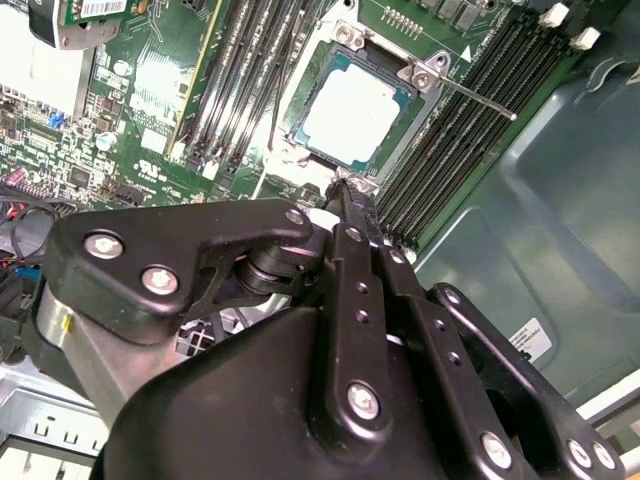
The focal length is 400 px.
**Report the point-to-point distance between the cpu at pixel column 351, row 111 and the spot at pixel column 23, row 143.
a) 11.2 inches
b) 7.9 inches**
b

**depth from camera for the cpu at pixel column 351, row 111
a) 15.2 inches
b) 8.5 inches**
b

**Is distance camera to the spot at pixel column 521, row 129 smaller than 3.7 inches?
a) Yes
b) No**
b

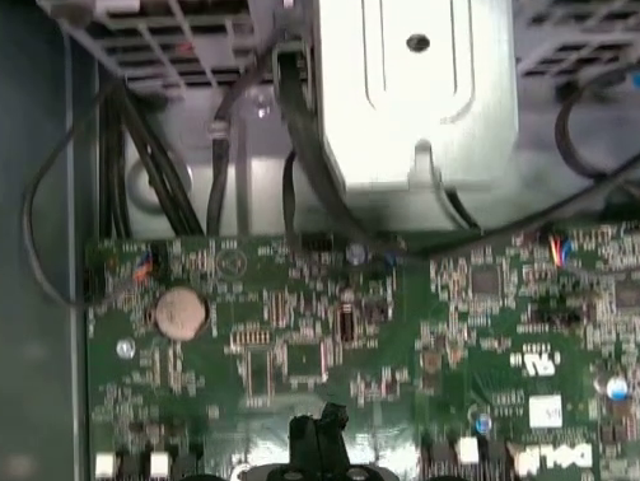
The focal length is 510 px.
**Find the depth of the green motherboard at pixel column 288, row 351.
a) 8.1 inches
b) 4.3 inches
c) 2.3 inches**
a

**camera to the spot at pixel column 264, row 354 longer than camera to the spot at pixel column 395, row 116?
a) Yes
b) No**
a

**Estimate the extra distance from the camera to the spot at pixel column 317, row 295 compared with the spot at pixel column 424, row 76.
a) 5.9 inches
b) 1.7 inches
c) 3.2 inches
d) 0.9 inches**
c

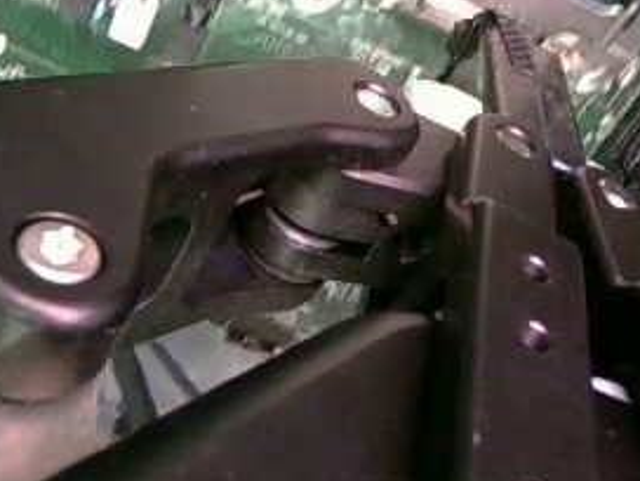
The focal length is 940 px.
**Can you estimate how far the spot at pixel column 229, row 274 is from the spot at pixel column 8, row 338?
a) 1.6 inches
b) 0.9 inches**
a

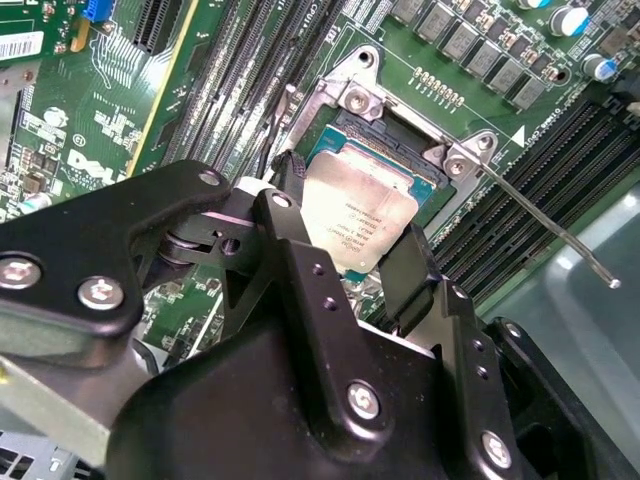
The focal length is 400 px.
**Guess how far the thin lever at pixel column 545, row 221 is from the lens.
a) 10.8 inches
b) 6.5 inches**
b

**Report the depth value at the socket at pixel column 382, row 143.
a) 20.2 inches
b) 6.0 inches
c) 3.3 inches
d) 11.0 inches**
b

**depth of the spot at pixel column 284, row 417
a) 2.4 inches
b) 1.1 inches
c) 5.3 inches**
a

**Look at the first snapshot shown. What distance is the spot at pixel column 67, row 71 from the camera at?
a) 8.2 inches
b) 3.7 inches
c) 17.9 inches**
a

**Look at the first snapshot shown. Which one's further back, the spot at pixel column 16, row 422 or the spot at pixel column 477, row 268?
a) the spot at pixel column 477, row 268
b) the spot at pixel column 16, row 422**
b

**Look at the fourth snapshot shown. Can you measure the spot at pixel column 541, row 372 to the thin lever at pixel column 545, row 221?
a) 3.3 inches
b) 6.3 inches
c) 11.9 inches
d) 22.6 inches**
a

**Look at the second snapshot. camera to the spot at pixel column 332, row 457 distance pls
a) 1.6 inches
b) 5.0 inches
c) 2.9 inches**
b

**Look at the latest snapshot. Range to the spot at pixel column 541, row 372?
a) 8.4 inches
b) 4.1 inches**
b

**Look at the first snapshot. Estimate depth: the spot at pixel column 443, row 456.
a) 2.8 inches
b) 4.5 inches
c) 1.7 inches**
a

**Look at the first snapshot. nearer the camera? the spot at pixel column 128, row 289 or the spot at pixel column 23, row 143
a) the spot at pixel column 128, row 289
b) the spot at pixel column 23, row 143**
a

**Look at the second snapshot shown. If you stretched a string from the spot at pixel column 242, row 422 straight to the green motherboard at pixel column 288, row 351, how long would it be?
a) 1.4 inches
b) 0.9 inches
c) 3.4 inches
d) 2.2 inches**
a

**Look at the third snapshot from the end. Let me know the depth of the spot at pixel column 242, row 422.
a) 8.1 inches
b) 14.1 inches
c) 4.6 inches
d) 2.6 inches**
a

